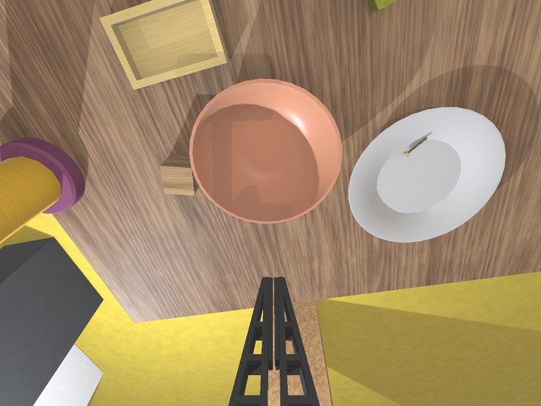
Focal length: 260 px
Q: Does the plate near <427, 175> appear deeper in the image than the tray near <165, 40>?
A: yes
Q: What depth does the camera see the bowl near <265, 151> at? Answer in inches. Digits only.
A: 11.5
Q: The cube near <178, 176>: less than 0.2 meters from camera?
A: no
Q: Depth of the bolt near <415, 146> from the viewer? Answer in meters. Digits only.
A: 0.281
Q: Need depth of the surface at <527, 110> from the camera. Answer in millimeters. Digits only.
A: 272
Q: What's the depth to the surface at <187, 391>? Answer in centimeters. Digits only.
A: 212.7
